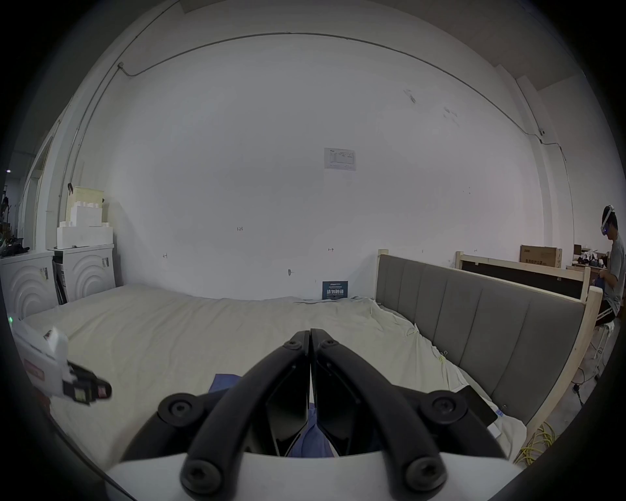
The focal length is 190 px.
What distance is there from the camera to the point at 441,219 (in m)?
1.30

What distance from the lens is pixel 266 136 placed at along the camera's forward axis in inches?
44.59

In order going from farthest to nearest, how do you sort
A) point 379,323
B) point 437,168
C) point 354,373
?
point 437,168
point 379,323
point 354,373

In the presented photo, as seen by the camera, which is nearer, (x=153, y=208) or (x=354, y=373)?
(x=354, y=373)

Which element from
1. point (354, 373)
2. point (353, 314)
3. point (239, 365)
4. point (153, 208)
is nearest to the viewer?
point (354, 373)

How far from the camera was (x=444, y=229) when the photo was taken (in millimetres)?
1313

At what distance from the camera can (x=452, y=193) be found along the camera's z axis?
129.8cm

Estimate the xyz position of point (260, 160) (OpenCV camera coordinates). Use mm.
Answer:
(-360, -619, 1147)

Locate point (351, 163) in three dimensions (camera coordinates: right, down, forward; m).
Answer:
(0.268, -0.617, 1.205)

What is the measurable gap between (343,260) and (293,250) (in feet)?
1.13

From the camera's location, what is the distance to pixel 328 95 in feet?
3.73

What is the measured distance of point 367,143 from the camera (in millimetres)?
1202

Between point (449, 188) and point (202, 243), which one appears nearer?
point (202, 243)

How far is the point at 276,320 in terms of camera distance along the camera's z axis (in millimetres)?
852

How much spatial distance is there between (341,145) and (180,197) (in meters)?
1.25

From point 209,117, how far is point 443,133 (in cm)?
207.7

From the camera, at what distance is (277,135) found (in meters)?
1.14

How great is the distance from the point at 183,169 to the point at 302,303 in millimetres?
1316

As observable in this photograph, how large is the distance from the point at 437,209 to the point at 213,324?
173.5 cm

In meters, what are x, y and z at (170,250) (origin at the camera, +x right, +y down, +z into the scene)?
(-1.079, -0.004, 1.131)

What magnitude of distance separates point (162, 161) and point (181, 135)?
0.27 m

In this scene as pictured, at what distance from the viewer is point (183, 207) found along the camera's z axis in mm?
1118

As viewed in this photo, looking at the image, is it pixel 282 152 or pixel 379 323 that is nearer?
pixel 379 323
